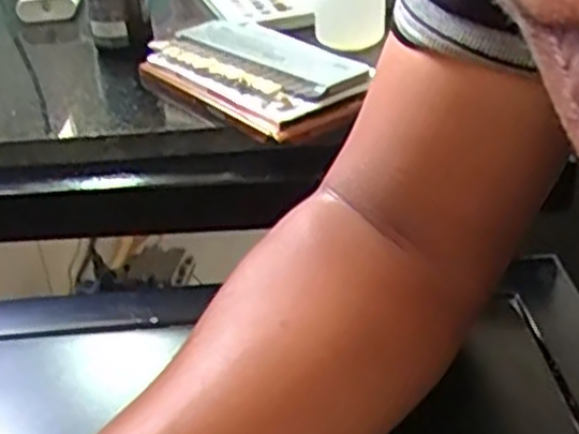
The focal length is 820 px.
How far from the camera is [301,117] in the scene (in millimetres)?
446

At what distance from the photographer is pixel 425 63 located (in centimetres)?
32.9

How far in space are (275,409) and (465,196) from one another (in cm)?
11.2

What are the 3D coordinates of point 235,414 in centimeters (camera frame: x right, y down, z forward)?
(-2.0, 7.2, 29.6)

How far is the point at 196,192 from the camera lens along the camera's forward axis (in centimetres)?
47.2

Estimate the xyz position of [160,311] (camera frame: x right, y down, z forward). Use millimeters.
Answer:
(-69, 51, 435)

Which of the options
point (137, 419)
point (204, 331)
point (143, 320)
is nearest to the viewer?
point (137, 419)

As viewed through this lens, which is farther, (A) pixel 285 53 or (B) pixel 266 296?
(A) pixel 285 53

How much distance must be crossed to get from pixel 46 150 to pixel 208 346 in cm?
20.6

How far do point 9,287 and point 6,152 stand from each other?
0.762 m

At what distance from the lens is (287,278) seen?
13.32 inches

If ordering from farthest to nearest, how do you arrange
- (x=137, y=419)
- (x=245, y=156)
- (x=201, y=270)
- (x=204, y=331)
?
1. (x=201, y=270)
2. (x=245, y=156)
3. (x=204, y=331)
4. (x=137, y=419)

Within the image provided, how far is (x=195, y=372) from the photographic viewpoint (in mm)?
314

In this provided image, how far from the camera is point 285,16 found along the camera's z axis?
0.604 meters

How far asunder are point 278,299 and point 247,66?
0.623 feet

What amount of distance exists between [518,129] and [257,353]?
0.431ft

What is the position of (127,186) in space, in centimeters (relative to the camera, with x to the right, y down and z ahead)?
(-9.3, -1.7, 46.5)

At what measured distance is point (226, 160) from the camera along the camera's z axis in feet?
1.565

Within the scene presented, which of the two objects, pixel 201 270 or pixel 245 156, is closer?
pixel 245 156

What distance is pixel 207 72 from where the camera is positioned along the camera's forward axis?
0.494m

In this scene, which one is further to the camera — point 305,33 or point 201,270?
point 201,270

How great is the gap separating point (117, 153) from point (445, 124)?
221mm

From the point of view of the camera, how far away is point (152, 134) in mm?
469
